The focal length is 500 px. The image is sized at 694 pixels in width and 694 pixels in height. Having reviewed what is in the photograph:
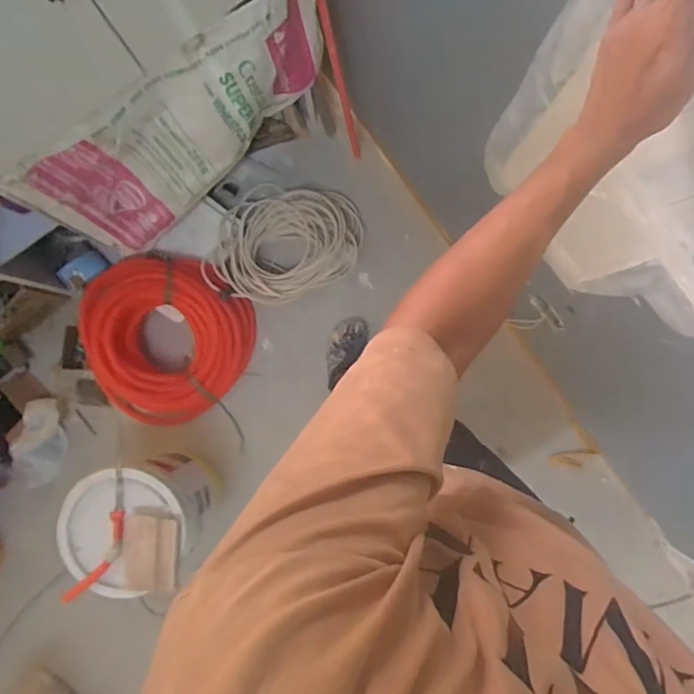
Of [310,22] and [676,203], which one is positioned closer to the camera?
[676,203]

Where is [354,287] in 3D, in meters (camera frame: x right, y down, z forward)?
(0.021, -0.174, 1.475)

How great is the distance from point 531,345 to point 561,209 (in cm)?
104.3

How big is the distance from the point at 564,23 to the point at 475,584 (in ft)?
2.049

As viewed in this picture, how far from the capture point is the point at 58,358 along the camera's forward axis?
1.464 metres

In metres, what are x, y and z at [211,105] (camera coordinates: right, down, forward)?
(-0.278, -0.497, 1.035)

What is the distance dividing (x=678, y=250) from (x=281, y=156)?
1.107 meters

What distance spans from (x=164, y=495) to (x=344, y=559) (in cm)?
104.9

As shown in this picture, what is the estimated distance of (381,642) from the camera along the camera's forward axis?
0.213 metres

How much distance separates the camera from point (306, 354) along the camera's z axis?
4.882ft

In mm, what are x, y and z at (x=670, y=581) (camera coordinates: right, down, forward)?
(884, 642, 1369)

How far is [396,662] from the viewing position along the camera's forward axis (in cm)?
21.1

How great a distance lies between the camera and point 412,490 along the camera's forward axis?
1.015 feet

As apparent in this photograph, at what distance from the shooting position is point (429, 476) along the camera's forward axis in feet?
1.094

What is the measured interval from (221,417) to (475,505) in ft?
3.623

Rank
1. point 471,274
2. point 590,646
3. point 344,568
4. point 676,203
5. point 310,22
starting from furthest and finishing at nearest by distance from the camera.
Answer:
1. point 310,22
2. point 676,203
3. point 471,274
4. point 590,646
5. point 344,568

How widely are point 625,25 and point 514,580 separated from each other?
1.574 feet

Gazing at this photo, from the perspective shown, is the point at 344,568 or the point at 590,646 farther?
the point at 590,646

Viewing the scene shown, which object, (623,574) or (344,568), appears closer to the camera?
(344,568)

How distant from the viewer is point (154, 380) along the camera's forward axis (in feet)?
4.588

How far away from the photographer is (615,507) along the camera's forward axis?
4.692ft

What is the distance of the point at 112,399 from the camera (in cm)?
135.1

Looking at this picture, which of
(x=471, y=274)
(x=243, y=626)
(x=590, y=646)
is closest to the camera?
(x=243, y=626)
